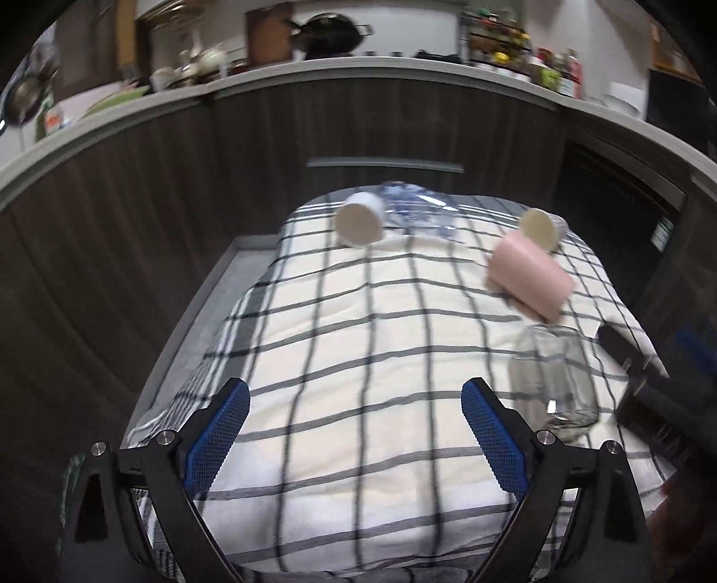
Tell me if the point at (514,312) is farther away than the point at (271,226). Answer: no
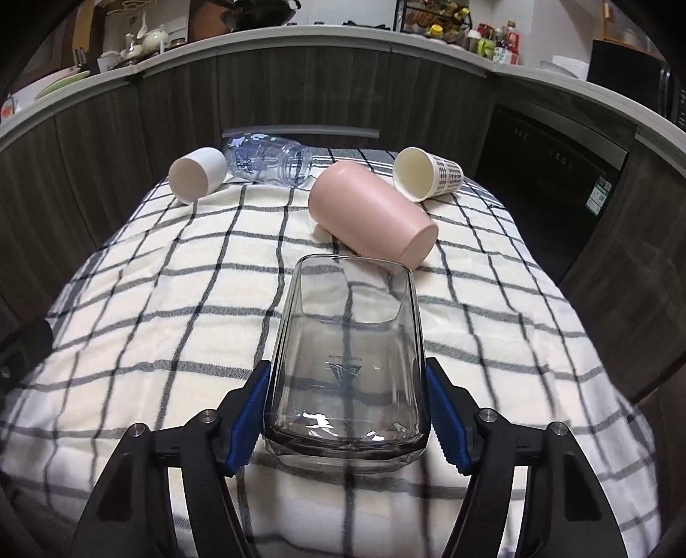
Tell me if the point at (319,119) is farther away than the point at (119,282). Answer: yes
